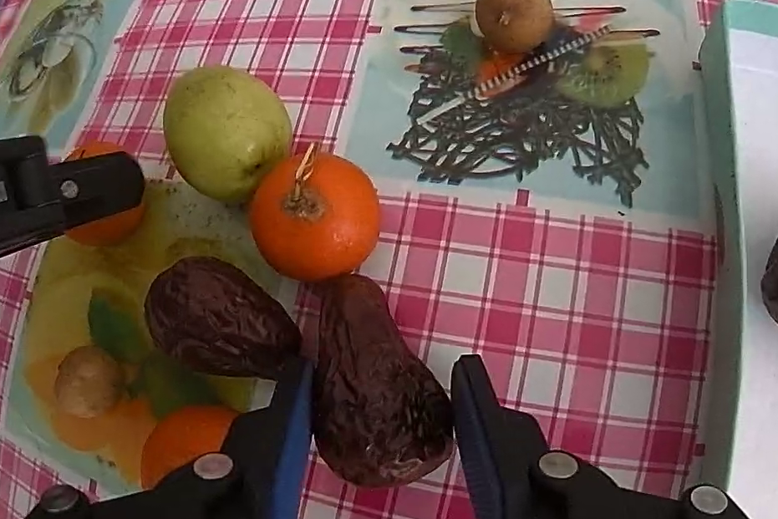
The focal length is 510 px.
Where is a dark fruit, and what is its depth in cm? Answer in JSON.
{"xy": [382, 420], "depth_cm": 9.9}
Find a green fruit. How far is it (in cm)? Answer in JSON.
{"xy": [224, 125], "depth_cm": 13.5}
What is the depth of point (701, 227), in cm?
12.8
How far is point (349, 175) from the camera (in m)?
0.131
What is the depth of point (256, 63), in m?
0.179
